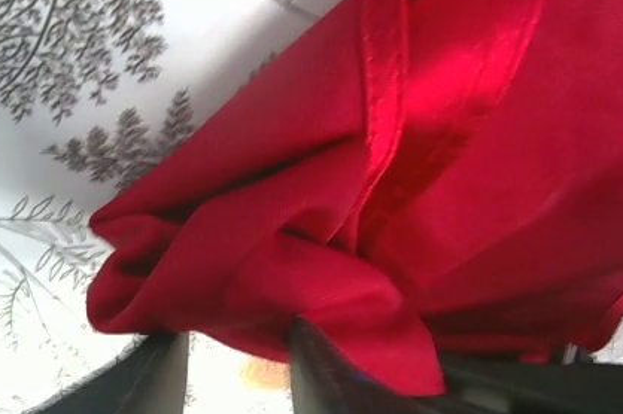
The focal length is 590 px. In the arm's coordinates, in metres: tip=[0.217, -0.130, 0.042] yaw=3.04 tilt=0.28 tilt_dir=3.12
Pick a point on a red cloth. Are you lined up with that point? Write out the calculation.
Red cloth: pixel (486, 148)
Going straight down, the gripper lands at: (236, 327)
Offset right in the image ≈ 0.071 m
Offset up in the image ≈ 0.030 m
Image right, in the arm's axes = (cos(yaw), sin(yaw)) = (cos(3.04), sin(3.04)) = (-0.995, 0.101)
Image up, in the arm's axes = (-sin(yaw), cos(yaw)) = (-0.101, -0.995)
Move = offset right * image right + offset up * image up = 0.071 * (-0.995, 0.101) + 0.030 * (-0.101, -0.995) = (-0.074, -0.023) m
Goal = tip + move = (0.217, -0.130) + (-0.074, -0.023) = (0.143, -0.153) m
Length of the move = sqrt((-0.074)^2 + (-0.023)^2) = 0.077 m
Lined up (within 0.02 m)? 0.077 >= 0.02, so no
